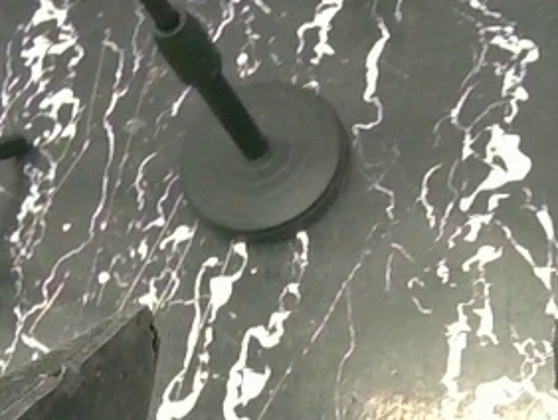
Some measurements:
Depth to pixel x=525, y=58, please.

48 centimetres

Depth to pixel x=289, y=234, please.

48 centimetres

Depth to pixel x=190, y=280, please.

48 centimetres

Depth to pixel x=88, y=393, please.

12 centimetres

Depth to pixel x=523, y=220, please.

44 centimetres

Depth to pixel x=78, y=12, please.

60 centimetres

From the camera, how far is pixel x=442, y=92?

49 centimetres

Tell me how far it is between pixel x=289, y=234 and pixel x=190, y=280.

7 centimetres

